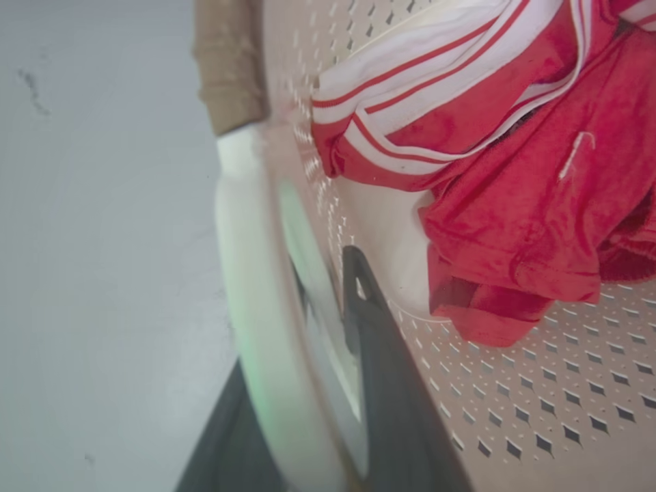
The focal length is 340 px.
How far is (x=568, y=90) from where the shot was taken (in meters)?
0.170

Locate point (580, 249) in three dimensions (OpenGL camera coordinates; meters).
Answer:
(0.141, -0.002, -0.181)

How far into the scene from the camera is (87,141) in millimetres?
210

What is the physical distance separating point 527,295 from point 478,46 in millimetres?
147

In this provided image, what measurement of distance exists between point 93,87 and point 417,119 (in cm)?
19.7

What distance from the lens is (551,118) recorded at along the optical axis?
0.174 meters

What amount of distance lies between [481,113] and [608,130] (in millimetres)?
66

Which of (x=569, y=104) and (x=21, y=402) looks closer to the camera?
(x=569, y=104)

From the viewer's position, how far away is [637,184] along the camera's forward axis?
162 mm

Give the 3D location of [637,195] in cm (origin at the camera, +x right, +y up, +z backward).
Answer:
(15.9, 2.6, -16.3)

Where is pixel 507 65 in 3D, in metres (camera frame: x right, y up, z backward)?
(0.096, 0.096, -0.171)

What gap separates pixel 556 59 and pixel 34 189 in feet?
1.067

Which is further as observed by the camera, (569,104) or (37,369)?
(37,369)

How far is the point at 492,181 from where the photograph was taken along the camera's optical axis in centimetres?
18.7

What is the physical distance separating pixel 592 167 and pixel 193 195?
0.234 m

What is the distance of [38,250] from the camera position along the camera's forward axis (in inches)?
8.97

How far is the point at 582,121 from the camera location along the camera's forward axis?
171 millimetres

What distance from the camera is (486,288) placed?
0.688 feet

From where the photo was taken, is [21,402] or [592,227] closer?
[592,227]

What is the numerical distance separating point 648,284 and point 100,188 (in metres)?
0.359

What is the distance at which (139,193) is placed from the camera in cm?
21.8
